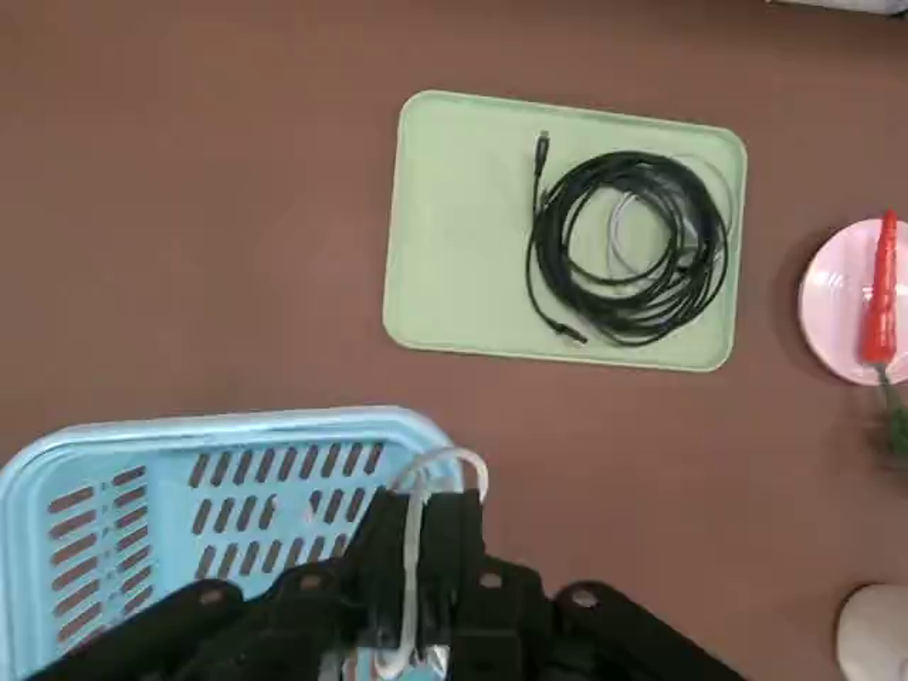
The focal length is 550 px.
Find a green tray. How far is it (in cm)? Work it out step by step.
Pixel: (454, 226)
Endpoints: (391, 217), (741, 246)
Size in pixels = sqrt((741 - 391)^2 + (246 - 217)^2) = 351 px
Actual size ≈ 38.2 cm
Distance = focal length * actual size / size in pixels = 550 * 38.2 / 351 = 59.9 cm
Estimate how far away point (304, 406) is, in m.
0.558
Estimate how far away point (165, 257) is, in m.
0.543
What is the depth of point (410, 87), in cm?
56.6
